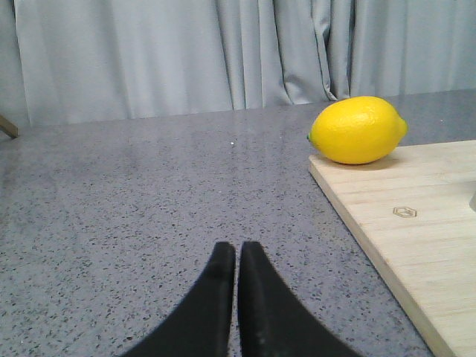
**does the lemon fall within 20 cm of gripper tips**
no

